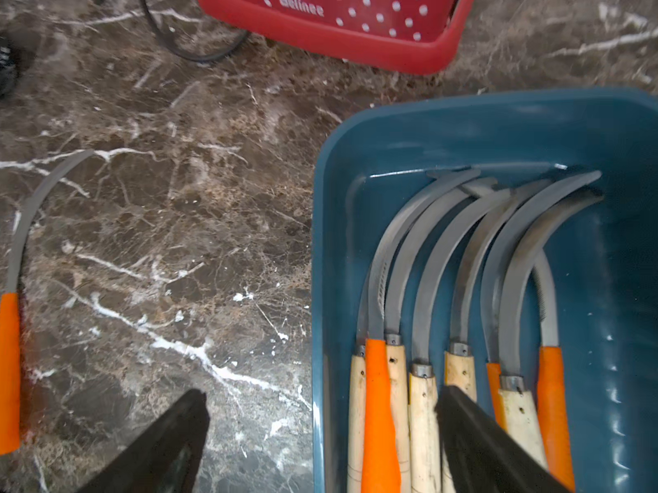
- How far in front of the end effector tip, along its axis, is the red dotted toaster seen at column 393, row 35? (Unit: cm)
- I'd say 23.0 cm.
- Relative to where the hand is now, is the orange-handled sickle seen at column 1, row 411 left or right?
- Confirmed: left.
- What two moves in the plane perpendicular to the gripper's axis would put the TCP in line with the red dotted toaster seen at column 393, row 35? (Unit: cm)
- Move the gripper 5.9 cm right and 13.3 cm up.
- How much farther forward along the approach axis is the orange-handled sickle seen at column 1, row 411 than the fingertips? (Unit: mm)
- Around 106 mm to go.
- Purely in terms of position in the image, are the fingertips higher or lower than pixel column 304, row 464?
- The fingertips are higher in the image.
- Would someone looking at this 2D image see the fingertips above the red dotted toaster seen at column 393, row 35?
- No.
